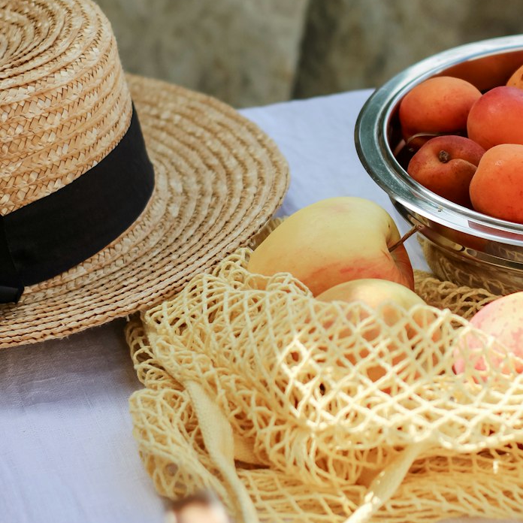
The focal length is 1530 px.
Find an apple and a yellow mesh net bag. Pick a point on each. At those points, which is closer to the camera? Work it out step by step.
Apple: at (335, 246), depth: about 74.4 cm
Yellow mesh net bag: at (371, 413), depth: about 65.8 cm
Depths: 65.8 < 74.4
Closer: yellow mesh net bag
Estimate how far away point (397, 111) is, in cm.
81.4
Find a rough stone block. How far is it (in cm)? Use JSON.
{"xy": [200, 2], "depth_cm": 137.6}
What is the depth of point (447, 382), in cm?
66.9
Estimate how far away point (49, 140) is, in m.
0.78
